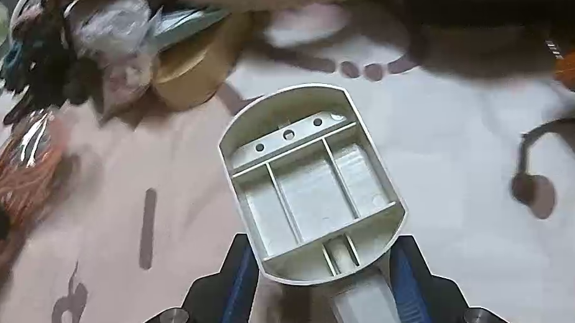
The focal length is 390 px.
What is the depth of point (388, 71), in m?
0.204
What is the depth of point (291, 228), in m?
0.110
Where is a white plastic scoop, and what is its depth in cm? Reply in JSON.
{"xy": [313, 181], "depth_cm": 11.6}
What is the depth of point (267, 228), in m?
0.111
